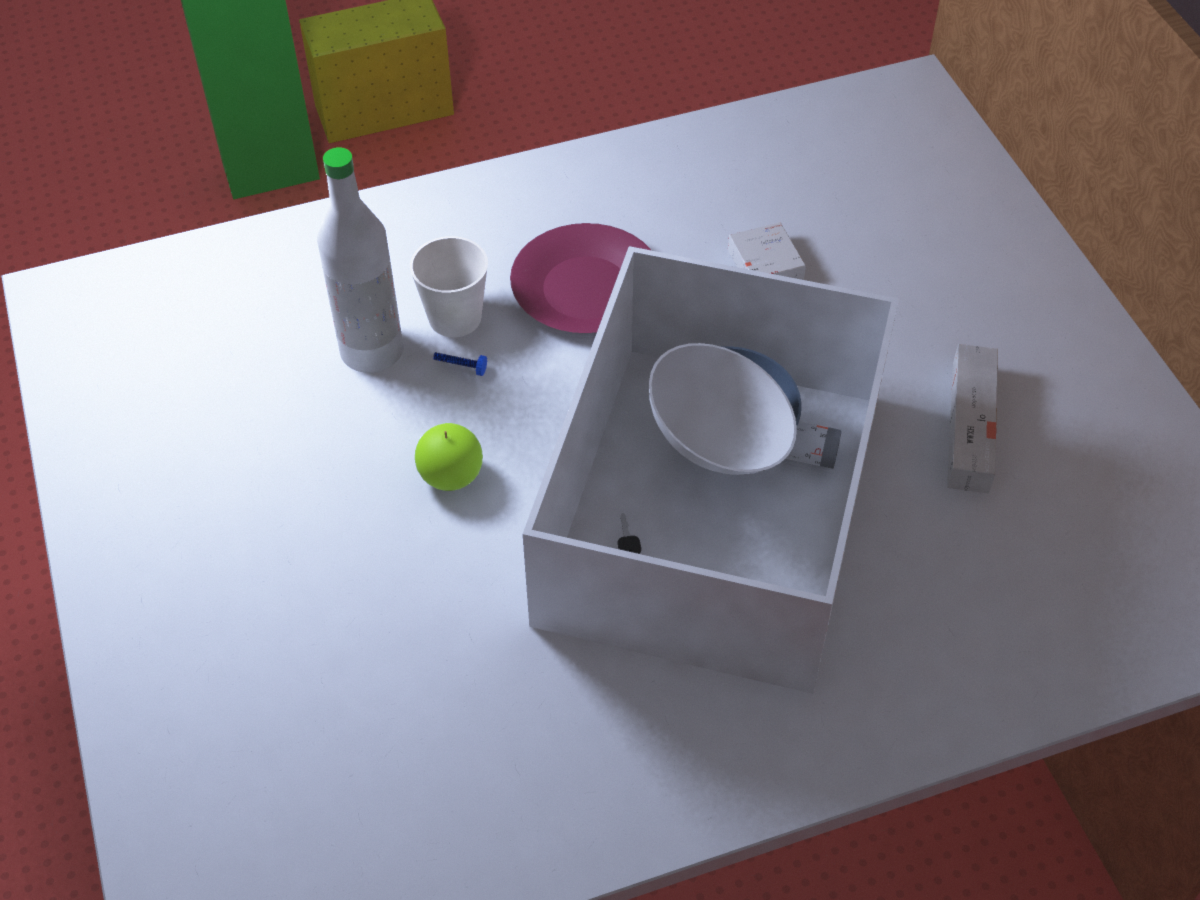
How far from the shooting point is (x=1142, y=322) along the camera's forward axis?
74.54 inches

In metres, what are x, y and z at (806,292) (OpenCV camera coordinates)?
(0.225, -0.171, 1.724)

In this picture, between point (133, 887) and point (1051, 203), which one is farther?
point (1051, 203)

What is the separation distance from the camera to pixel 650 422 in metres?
1.81

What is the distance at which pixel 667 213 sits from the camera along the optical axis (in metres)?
2.03

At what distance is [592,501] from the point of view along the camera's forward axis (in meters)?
1.75

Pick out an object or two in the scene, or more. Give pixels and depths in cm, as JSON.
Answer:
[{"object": "bottle", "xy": [358, 273], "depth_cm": 173.4}, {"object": "plate", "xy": [571, 274], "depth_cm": 195.6}]

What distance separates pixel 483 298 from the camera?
188.2 centimetres

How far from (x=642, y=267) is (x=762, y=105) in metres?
0.50

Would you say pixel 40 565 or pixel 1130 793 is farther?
pixel 40 565

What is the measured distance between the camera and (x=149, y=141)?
3.39 meters

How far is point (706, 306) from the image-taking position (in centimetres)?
178.4

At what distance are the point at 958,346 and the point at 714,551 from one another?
395 millimetres

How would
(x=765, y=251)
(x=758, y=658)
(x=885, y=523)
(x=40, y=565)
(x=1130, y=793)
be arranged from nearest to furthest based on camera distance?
(x=758, y=658), (x=885, y=523), (x=765, y=251), (x=1130, y=793), (x=40, y=565)

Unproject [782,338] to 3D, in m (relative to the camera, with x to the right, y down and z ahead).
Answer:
(0.206, -0.126, 1.791)

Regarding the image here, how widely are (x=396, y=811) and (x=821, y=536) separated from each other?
0.54m

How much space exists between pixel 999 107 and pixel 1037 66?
12.1 cm

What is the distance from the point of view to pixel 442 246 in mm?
1877
